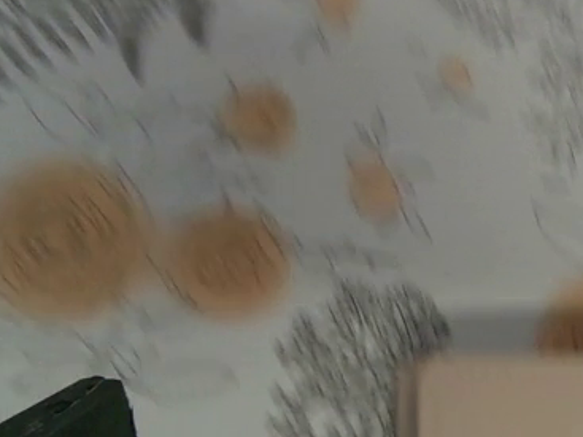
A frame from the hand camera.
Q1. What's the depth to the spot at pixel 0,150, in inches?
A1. 7.5 in

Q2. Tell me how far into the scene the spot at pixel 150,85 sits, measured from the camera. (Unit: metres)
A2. 0.193 m

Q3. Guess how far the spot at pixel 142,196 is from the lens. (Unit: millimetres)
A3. 188 mm

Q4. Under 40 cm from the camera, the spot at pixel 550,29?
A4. yep

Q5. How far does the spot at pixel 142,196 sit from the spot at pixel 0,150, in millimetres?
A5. 37 mm

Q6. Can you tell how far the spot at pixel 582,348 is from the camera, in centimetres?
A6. 18.0 cm

